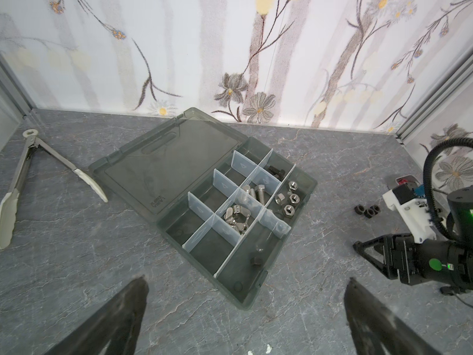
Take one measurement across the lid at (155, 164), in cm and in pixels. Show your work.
Physical size ≈ 29.9 cm
Edges: (120, 195), (211, 117)
Apparent size = √((211 - 120)² + (195 - 117)²) = 120 px
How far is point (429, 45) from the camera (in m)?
0.563
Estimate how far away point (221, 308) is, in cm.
32.3
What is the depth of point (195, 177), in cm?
45.0
